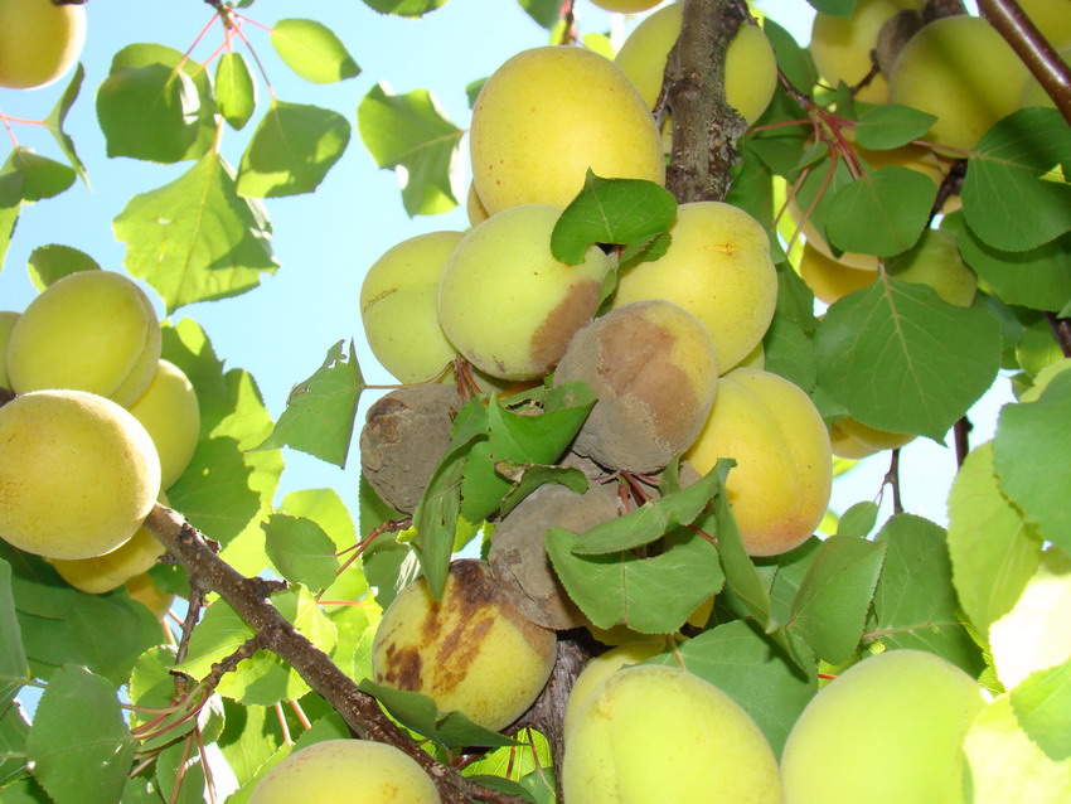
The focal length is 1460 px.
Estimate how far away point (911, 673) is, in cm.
32.5
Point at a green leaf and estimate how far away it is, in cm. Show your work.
Pixel: (987, 541)
Endpoints: (977, 447), (987, 631)
Span in pixels = √((987 - 977)² + (631 - 447)²) = 184 px
True span ≈ 4.1 cm
Depth = focal length · true span / span in pixels = 1460 · 4.1 / 184 = 32.5 cm
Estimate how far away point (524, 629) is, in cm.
37.2
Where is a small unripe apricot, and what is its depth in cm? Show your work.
Pixel: (464, 648)
Endpoints: (383, 615), (546, 681)
Span in pixels = √((546 - 383)² + (681 - 615)²) = 176 px
True span ≈ 4.5 cm
Depth = focal length · true span / span in pixels = 1460 · 4.5 / 176 = 37.3 cm
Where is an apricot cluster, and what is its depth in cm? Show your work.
Pixel: (575, 338)
Endpoints: (499, 729), (657, 17)
Span in pixels = √((657 - 499)² + (729 - 17)²) = 729 px
True span ≈ 18.7 cm
Depth = focal length · true span / span in pixels = 1460 · 18.7 / 729 = 37.5 cm
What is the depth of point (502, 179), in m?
0.390
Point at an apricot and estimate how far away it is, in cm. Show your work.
Pixel: (557, 129)
Endpoints: (469, 144), (648, 111)
Span in pixels = √((648 - 469)² + (144 - 111)²) = 182 px
True span ≈ 4.8 cm
Depth = focal length · true span / span in pixels = 1460 · 4.8 / 182 = 38.5 cm
